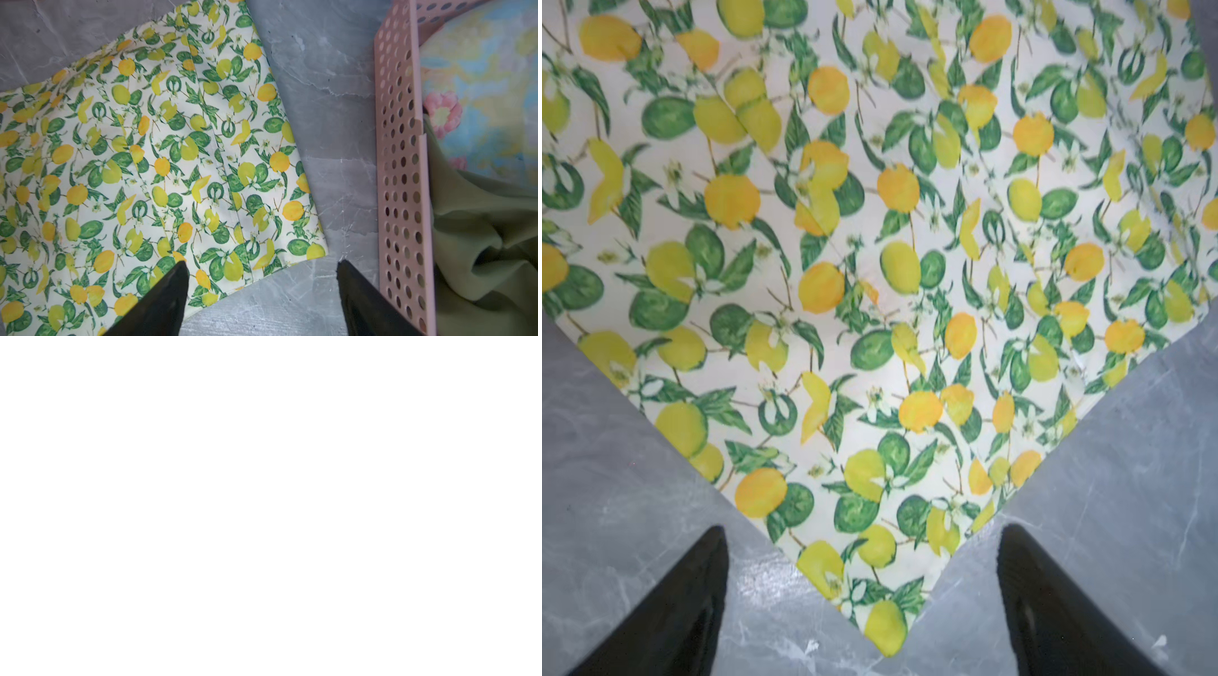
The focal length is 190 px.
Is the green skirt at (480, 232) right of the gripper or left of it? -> right
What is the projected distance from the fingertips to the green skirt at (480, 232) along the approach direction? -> 0.035 m
